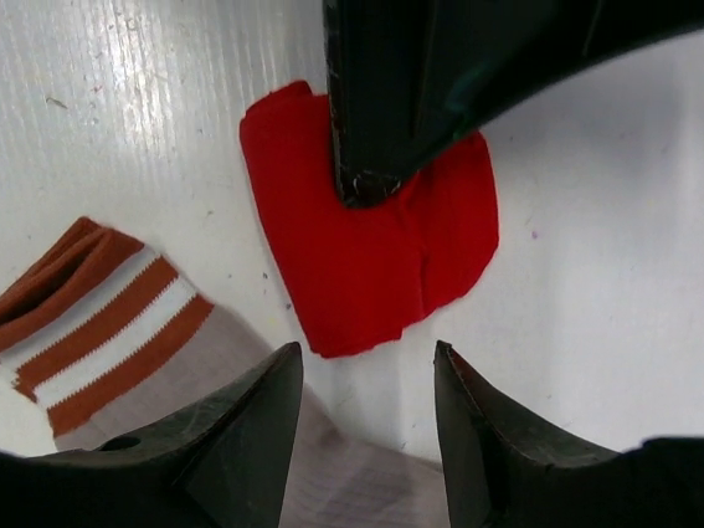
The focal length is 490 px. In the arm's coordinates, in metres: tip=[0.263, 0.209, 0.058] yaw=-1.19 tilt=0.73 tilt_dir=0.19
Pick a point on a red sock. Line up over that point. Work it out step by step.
Red sock: at (366, 272)
Going straight down, the gripper lands at: (357, 336)
Offset right in the picture ≈ 0.004 m
Offset up in the picture ≈ 0.022 m
Picture right, in the arm's axes = (cos(yaw), sin(yaw)) = (cos(-1.19), sin(-1.19)) = (0.372, -0.928)
Picture up, in the arm's axes = (-sin(yaw), cos(yaw)) = (0.928, 0.372)
Move = offset right * picture right + offset up * picture up = 0.004 * (0.372, -0.928) + 0.022 * (0.928, 0.372) = (0.022, 0.004) m
New position = tip + move = (0.263, 0.209) + (0.022, 0.004) = (0.285, 0.213) m
Length of the move = sqrt(0.022^2 + 0.004^2) = 0.022 m
Lined up to begin with (within 0.02 m)? 0.022 >= 0.02, so no
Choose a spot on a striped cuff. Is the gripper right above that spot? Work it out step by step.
Striped cuff: at (102, 311)
Going straight down, the gripper lands at: (357, 336)
Offset right in the picture ≈ -0.091 m
Offset up in the picture ≈ 0.009 m
Picture right, in the arm's axes = (cos(yaw), sin(yaw)) = (cos(-1.19), sin(-1.19)) = (0.372, -0.928)
Picture up, in the arm's axes = (-sin(yaw), cos(yaw)) = (0.928, 0.372)
Move = offset right * picture right + offset up * picture up = -0.091 * (0.372, -0.928) + 0.009 * (0.928, 0.372) = (-0.026, 0.088) m
New position = tip + move = (0.263, 0.209) + (-0.026, 0.088) = (0.237, 0.297) m
Length of the move = sqrt((-0.026)^2 + 0.088^2) = 0.092 m
Lined up (within 0.02 m)? 0.092 >= 0.02, so no
